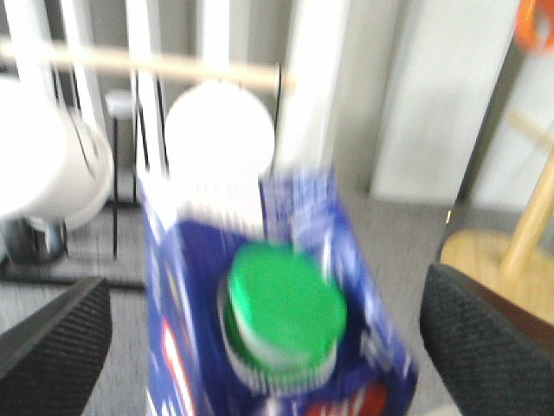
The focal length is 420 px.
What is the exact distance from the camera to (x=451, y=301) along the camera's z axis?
0.086m

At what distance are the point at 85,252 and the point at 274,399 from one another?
0.358m

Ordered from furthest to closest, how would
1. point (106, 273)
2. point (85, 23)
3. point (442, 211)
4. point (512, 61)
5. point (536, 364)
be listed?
1. point (442, 211)
2. point (512, 61)
3. point (85, 23)
4. point (106, 273)
5. point (536, 364)

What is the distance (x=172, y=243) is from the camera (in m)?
0.117

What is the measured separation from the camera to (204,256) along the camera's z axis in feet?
0.382

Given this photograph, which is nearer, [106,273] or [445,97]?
[106,273]

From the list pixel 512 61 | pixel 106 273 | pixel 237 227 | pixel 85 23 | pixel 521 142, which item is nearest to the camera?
pixel 237 227

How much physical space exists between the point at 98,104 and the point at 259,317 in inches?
16.64

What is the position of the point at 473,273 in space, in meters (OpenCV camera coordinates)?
(0.199, 0.086, 0.436)

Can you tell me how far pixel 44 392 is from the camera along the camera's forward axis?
7.0 cm

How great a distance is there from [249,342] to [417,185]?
0.498m

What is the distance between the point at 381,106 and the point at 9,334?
49.1 centimetres

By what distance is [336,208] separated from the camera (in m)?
0.139

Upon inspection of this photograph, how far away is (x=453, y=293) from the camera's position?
0.086m

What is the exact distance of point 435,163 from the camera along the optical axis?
540 millimetres

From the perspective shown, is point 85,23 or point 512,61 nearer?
point 85,23

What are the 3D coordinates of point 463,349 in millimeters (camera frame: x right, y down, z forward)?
(36, 31, 82)

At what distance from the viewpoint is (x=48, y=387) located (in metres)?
0.071

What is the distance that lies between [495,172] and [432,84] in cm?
13.8

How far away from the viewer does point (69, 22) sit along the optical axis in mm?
430

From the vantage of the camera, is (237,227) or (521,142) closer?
(237,227)

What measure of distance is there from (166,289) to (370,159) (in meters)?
0.458

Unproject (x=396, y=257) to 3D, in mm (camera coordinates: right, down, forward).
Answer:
(130, 75, 464)
